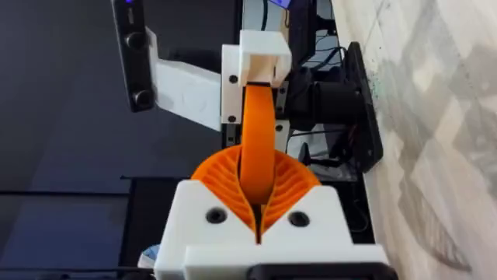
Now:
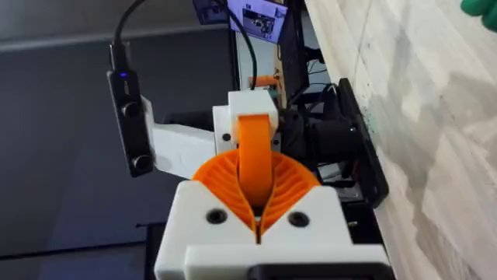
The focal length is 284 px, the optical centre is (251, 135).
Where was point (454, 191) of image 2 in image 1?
[451, 154]
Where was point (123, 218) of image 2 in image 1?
[108, 166]
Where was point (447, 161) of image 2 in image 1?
[450, 125]
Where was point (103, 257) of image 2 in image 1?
[85, 201]
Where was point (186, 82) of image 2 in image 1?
[186, 38]
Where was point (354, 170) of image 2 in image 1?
[351, 134]
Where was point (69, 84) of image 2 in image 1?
[62, 22]
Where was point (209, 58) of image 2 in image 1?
[212, 16]
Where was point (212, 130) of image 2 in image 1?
[219, 71]
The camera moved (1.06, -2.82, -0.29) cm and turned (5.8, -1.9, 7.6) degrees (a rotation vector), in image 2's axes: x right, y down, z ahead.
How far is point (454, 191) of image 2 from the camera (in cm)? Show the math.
Same point in image 1: (451, 154)
Lens distortion: small
With the camera's turn undone = (451, 154) rotated by (-5.8, 1.9, -7.6) degrees = (470, 156)
Parallax in y = 156 - 191 = -35 px
Pixels from centre = 156 - 135 = 21 px
Depth = (focal length · move down - pixels from centre · move ahead) / parallax = (284 · (-2.82) - 21 · (-0.29)) / (-35) = (-800.88 - (-6.09)) / (-35) = -794.79 / (-35) = 22.7 cm
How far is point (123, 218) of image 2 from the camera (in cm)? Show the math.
Same point in image 1: (108, 166)
Lens distortion: small
With the camera's turn undone = (108, 166) rotated by (-5.8, 1.9, -7.6) degrees = (124, 213)
Parallax in y = 213 - 218 = -5 px, too small to triangulate
Estimated depth ≈ 182.1 cm
